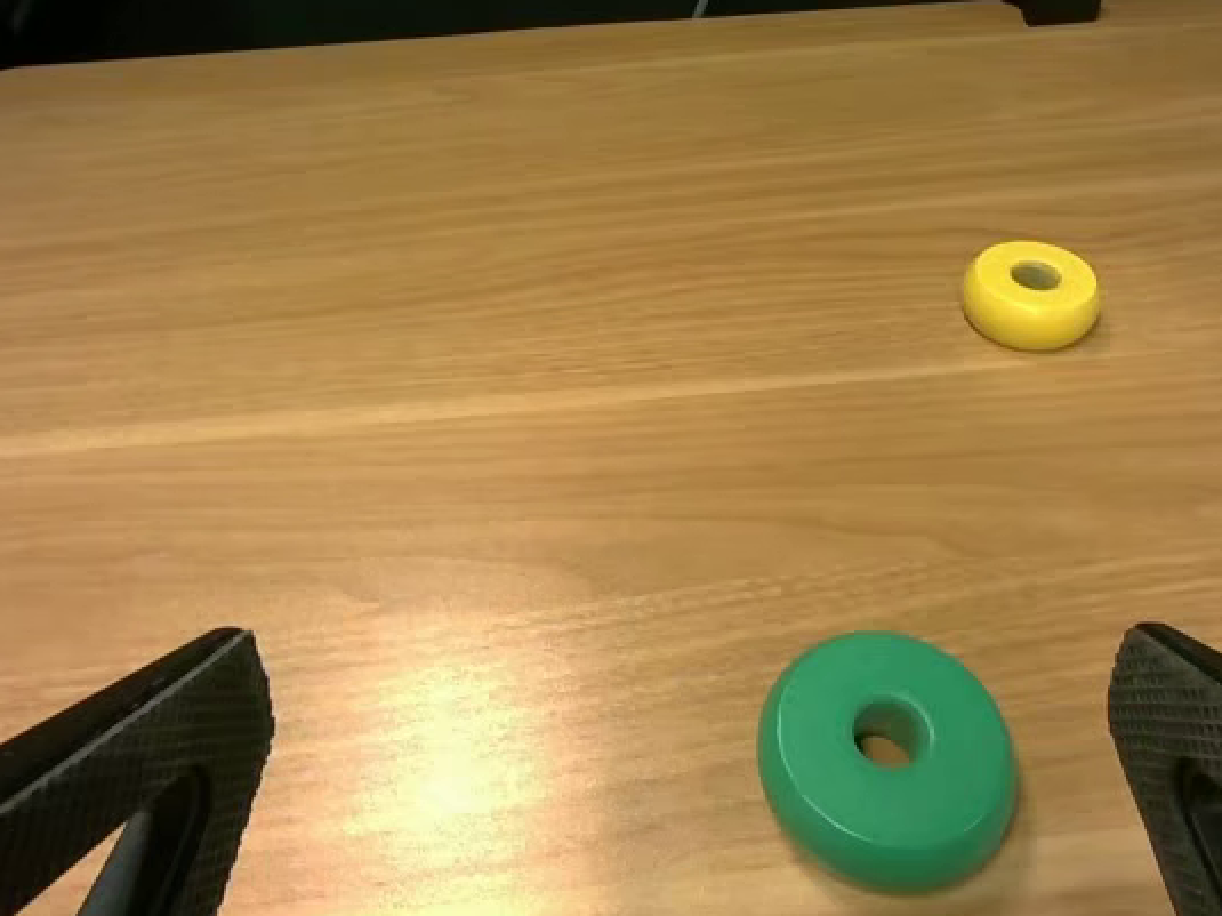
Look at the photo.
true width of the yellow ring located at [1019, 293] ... 47 millimetres
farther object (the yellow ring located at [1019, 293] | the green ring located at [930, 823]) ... the yellow ring
